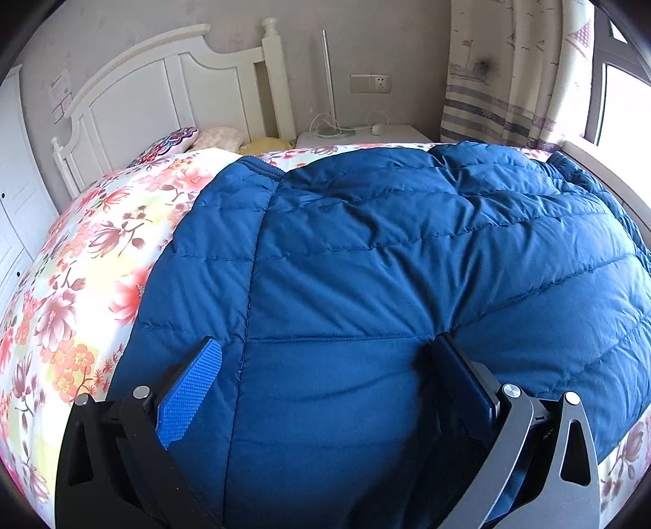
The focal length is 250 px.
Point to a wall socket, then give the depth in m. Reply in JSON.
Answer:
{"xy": [368, 82], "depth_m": 0.833}

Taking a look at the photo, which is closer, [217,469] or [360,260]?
[217,469]

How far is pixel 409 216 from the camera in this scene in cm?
14.1

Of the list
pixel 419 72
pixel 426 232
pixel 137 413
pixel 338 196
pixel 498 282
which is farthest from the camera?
pixel 419 72

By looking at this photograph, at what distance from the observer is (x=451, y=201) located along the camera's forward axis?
143 millimetres

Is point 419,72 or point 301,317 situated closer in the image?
point 301,317

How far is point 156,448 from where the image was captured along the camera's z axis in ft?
0.133

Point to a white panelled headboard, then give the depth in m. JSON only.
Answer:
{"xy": [163, 86], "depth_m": 0.706}

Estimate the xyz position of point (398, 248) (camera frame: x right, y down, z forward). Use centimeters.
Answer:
(3.9, -1.2, 13.2)

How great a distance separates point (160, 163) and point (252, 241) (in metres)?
0.356

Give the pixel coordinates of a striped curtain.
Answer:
[505, 73]

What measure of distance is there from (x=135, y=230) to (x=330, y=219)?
254 millimetres

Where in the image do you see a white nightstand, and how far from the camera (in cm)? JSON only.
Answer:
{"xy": [362, 136], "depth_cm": 85.7}

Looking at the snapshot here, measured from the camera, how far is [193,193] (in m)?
0.321

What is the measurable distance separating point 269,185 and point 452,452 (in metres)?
0.220

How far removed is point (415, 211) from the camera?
142 mm

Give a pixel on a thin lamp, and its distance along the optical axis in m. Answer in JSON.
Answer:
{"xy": [330, 81], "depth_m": 0.817}

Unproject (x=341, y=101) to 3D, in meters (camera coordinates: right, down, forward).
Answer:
(0.067, -0.710, 0.893)

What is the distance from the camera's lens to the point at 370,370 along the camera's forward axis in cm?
10.0

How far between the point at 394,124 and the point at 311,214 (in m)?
1.067

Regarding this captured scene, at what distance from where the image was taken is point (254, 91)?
818mm

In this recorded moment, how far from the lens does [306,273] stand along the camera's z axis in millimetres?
129

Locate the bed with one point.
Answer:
[81,261]
